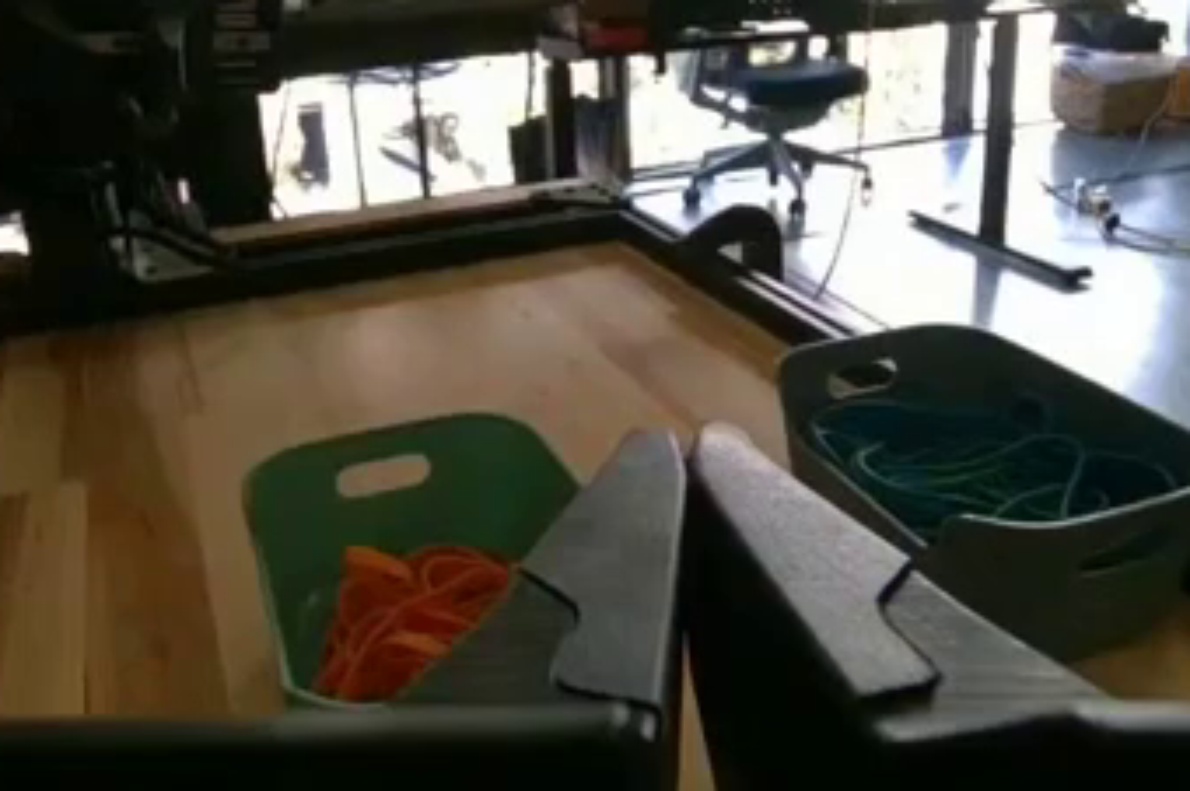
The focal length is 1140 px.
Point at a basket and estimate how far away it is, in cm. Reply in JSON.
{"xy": [1072, 582], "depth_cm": 34.7}
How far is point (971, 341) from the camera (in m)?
0.471
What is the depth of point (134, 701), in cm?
36.8
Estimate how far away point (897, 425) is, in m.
0.454
